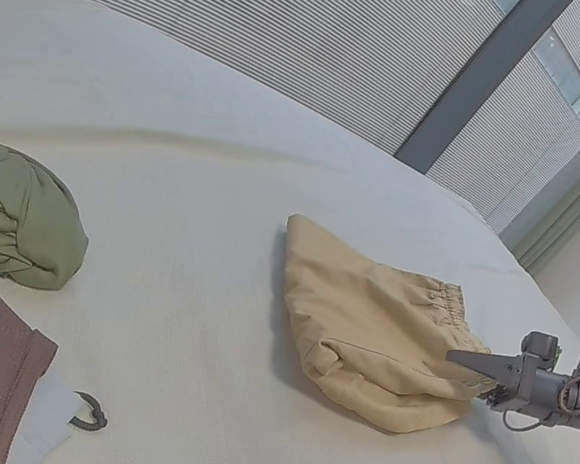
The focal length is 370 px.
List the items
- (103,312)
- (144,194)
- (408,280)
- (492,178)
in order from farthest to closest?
(492,178), (408,280), (144,194), (103,312)

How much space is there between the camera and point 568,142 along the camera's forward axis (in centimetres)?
153.4

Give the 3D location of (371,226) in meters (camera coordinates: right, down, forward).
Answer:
(0.145, -0.012, 0.665)

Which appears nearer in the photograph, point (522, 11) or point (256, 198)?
point (256, 198)

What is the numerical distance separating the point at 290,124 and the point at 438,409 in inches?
28.62

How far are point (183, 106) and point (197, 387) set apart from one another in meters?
0.500

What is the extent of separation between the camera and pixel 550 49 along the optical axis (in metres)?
1.237

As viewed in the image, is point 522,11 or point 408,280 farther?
point 522,11

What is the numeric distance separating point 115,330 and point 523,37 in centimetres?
155.4

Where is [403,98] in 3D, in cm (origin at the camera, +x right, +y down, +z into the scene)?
(41.9, -53.6, 140.5)

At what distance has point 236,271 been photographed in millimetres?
376

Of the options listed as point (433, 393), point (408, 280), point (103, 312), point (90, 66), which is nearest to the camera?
point (103, 312)

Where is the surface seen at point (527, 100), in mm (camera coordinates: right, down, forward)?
(974, -609, 1371)

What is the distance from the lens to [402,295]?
407 mm

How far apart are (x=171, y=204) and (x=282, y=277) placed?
5.55 inches

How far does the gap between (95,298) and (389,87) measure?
1347 mm

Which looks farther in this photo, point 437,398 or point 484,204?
point 484,204

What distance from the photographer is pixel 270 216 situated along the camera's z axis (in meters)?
0.498

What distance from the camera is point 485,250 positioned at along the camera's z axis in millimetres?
1036

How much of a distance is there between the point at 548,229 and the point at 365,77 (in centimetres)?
121.0

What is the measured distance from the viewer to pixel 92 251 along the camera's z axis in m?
0.306

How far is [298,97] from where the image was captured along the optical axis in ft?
4.381

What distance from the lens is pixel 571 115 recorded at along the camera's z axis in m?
1.443
